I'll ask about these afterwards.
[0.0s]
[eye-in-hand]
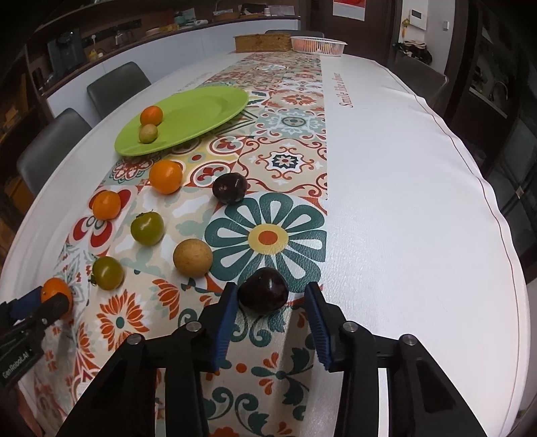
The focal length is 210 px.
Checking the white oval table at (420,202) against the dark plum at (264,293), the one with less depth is the dark plum.
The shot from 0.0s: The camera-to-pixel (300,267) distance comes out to 13.9 centimetres.
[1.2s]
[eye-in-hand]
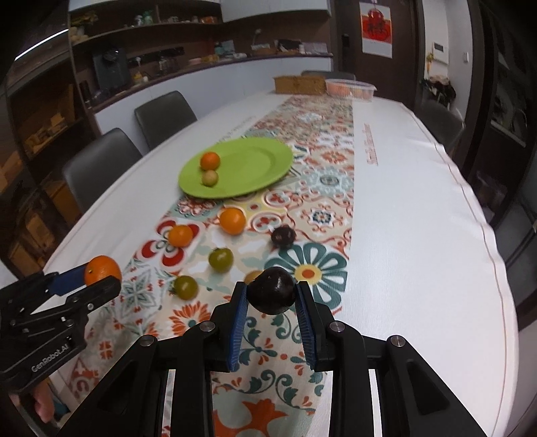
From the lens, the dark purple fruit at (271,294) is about 10.6 centimetres away.
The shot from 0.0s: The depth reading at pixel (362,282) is 13.1 centimetres.
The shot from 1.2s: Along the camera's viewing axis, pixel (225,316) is 8.5 centimetres out.
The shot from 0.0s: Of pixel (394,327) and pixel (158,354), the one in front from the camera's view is pixel (158,354).
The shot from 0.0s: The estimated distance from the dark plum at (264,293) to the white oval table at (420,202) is 17.8 centimetres.
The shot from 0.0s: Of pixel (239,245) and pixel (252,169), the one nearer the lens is pixel (239,245).
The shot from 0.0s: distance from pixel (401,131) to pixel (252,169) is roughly 24.5 centimetres
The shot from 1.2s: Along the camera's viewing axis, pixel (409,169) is 34.9 centimetres out.
